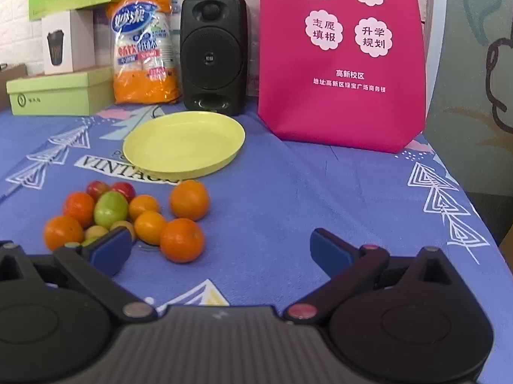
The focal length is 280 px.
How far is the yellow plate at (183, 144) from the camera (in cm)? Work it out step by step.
Real size ≈ 18.0 cm
Opposite edges: (126, 157), (244, 133)
Size in the image = √((244 − 126)² + (157 − 133)²) = 120 px
Depth = focal length × real size ÷ size in the image = 280 × 18.0 ÷ 120 = 42.0 cm
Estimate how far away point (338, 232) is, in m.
0.268
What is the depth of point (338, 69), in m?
0.412
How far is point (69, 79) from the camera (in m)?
0.513
